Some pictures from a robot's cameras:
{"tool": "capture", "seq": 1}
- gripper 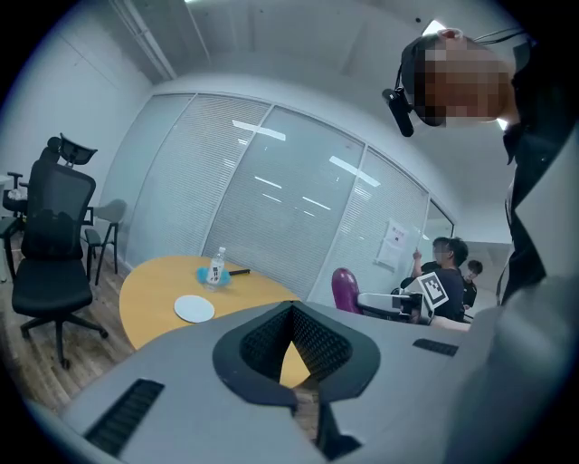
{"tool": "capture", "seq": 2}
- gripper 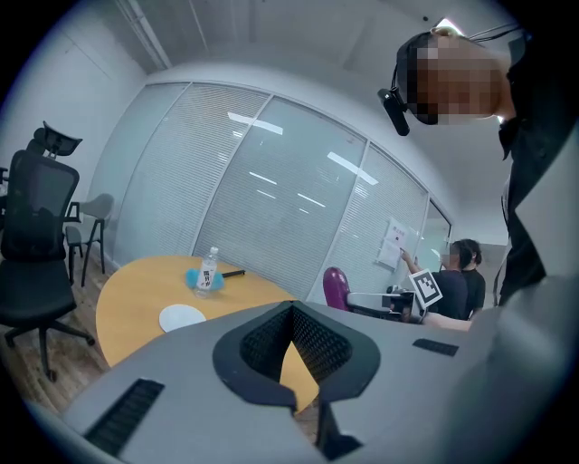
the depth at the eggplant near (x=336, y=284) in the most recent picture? 0.23 metres
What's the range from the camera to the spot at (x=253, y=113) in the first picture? 1.18 metres
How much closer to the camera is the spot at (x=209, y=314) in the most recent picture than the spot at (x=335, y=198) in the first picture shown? 0.80 metres
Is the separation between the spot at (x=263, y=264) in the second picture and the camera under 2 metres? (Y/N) Y
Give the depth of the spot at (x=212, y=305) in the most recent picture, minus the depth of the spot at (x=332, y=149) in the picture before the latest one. -0.74 metres
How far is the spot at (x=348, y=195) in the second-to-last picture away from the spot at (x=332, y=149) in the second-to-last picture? 0.49 metres
